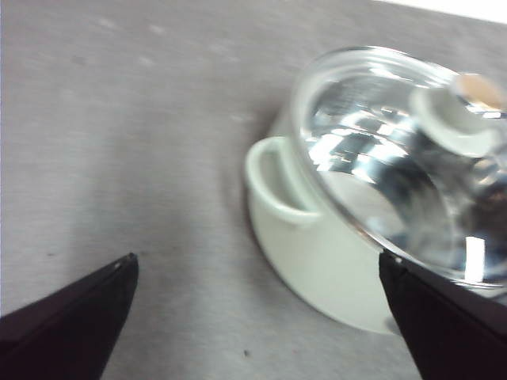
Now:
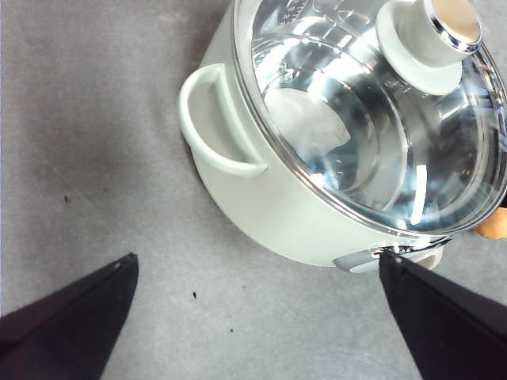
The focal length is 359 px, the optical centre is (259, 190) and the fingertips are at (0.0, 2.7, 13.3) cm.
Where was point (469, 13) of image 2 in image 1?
[494, 93]
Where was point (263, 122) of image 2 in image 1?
[314, 174]
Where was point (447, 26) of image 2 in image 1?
[475, 102]
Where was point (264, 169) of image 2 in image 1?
[316, 217]
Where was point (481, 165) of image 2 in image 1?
out of view
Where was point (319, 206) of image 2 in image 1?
[364, 250]
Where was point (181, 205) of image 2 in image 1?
[240, 266]
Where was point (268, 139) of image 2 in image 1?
[320, 190]
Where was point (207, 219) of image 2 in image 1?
[262, 281]
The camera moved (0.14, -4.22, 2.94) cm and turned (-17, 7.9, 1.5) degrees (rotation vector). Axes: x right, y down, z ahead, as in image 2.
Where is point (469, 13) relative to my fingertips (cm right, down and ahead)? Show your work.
In image 1: (494, 93)
Lens distortion: small
Without the rotation = (494, 93) rotated by (17, -7.9, -1.5) degrees = (450, -28)
Shift in y = -28 - 13 = -41 px
Pixels from centre = -28 - 190 = -218 px
Depth = (focal length * move down - pixels from centre * move ahead) / shift = (359 * (-4.22) - (-218) * 2.94) / (-41) = (-1514.98 - (-640.92)) / (-41) = -874.06 / (-41) = 21.3 cm
Right of the camera = (x - centre x) * depth / focal length = (469 - 259) * 21.3 / 359 = 12.5 cm
Down from the camera = (y - centre y) * depth / focal length = (13 - 190) * 21.3 / 359 = -10.5 cm
From the fingertips = (right, down, depth) - fingertips = (12.5, -10.5, 21.3) - (0.0, 2.7, 13.3) = (12.5, -13.2, 8.0) cm
Would the fingertips close on that exact spot? no
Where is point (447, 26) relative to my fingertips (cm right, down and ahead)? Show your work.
In image 1: (475, 102)
Lens distortion: small
Without the rotation = (475, 102) rotated by (17, -7.9, -1.5) degrees = (430, -18)
Shift in y = -18 - 26 = -44 px
Pixels from centre = -18 - 190 = -208 px
Depth = (focal length * move down - pixels from centre * move ahead) / shift = (359 * (-4.22) - (-208) * 2.94) / (-44) = (-1514.98 - (-611.52)) / (-44) = -903.46 / (-44) = 20.5 cm
Right of the camera = (x - centre x) * depth / focal length = (447 - 259) * 20.5 / 359 = 10.7 cm
Down from the camera = (y - centre y) * depth / focal length = (26 - 190) * 20.5 / 359 = -9.4 cm
From the fingertips = (right, down, depth) - fingertips = (10.7, -9.4, 20.5) - (0.0, 2.7, 13.3) = (10.7, -12.1, 7.2) cm
Would the fingertips close on that exact spot? no
